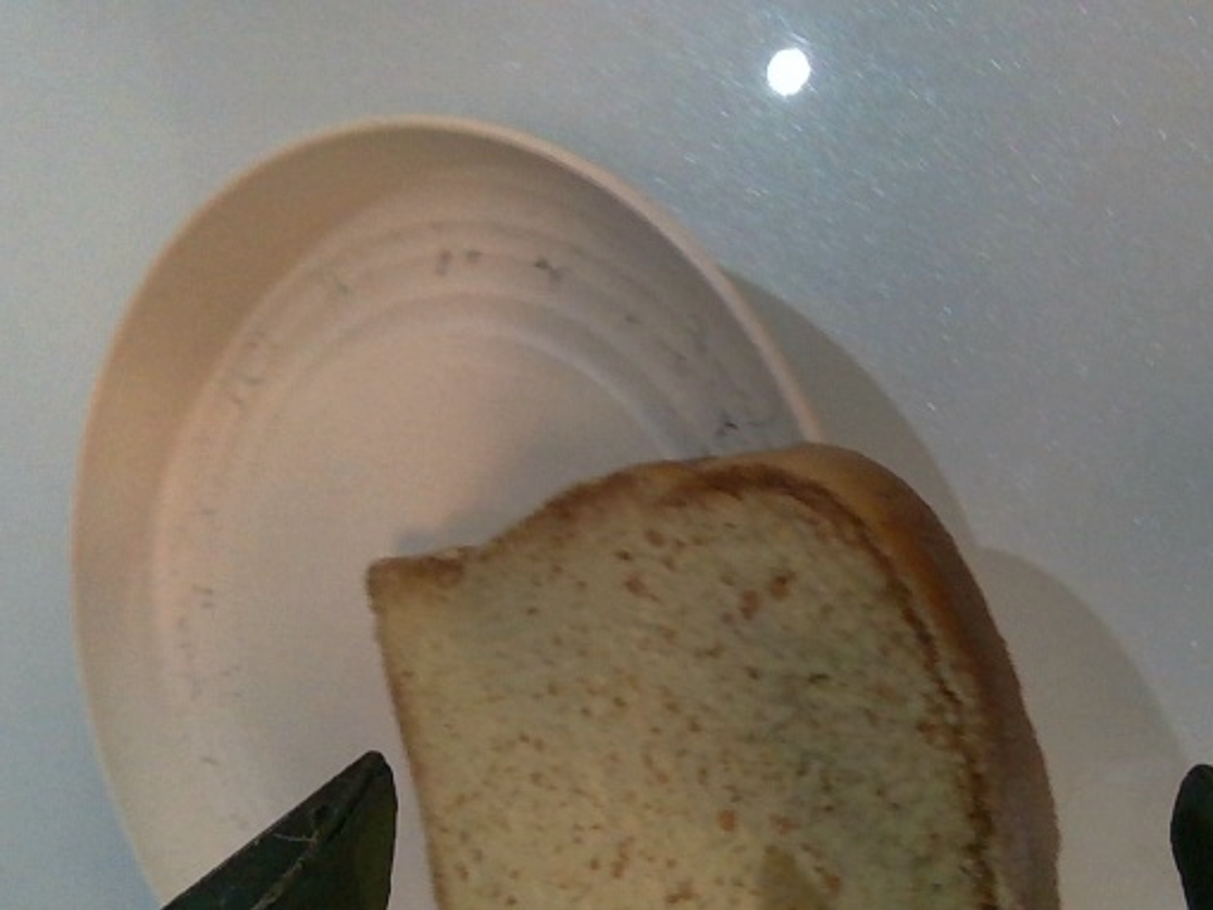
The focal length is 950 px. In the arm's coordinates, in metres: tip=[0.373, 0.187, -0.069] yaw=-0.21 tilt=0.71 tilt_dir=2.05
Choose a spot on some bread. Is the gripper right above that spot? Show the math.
Bread: at (706, 834)
Where the gripper would land: (864, 755)
Error right in the image ≈ -0.028 m
Error up in the image ≈ -0.017 m
Image right, in the arm's axes = (cos(yaw), sin(yaw)) = (cos(-0.21), sin(-0.21)) = (0.978, -0.208)
Image up, in the arm's axes = (-sin(yaw), cos(yaw)) = (0.208, 0.978)
Move = error right × image right + error up × image up = -0.028 × (0.978, -0.208) + (-0.017) × (0.208, 0.978) = (-0.031, -0.011) m
Target = tip + move = (0.373, 0.187) + (-0.031, -0.011) = (0.342, 0.176) m
Length of the move = √((-0.031)² + (-0.011)²) = 0.033 m
Lined up (within 0.02 m)? 0.033 ≥ 0.02, so no
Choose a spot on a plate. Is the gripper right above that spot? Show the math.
Plate: at (299, 477)
Where the gripper would land: (864, 755)
Error right in the image ≈ -0.159 m
Error up in the image ≈ 0.046 m
Image right, in the arm's axes = (cos(yaw), sin(yaw)) = (cos(-0.21), sin(-0.21)) = (0.978, -0.208)
Image up, in the arm's axes = (-sin(yaw), cos(yaw)) = (0.208, 0.978)
Move = error right × image right + error up × image up = -0.159 × (0.978, -0.208) + 0.046 × (0.208, 0.978) = (-0.146, 0.078) m
Target = tip + move = (0.373, 0.187) + (-0.146, 0.078) = (0.227, 0.265) m
Length of the move = √((-0.146)² + 0.078²) = 0.166 m
Lined up (within 0.02 m)? 0.166 ≥ 0.02, so no
